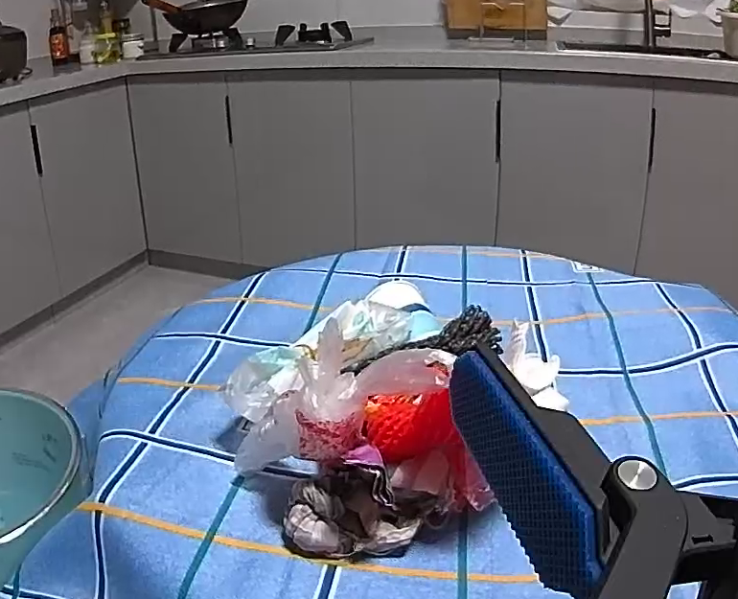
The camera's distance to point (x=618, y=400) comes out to four hundred eighty-one millimetres.
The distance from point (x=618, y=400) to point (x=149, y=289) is one thousand seven hundred sixty-six millimetres.
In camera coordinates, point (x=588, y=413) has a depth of four hundred sixty-nine millimetres.
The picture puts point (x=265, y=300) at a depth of six hundred thirty-one millimetres.
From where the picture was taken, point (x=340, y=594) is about three hundred thirteen millimetres away.
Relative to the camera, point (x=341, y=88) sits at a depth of one thousand five hundred ninety-six millimetres.
